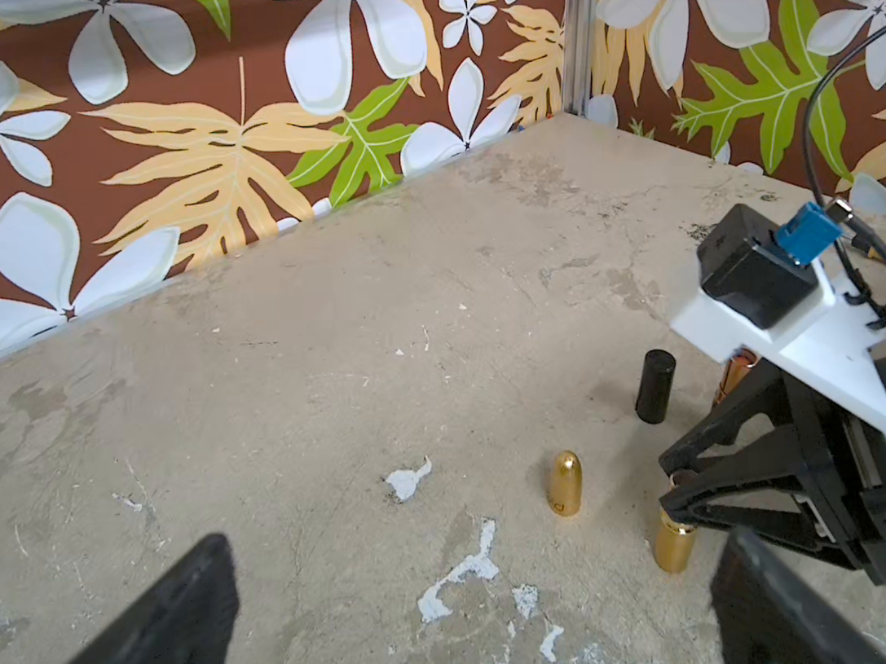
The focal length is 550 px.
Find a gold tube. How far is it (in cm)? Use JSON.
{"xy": [566, 463], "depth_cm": 31.2}
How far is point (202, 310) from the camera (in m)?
0.49
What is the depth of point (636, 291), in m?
0.49
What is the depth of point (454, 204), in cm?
63.3
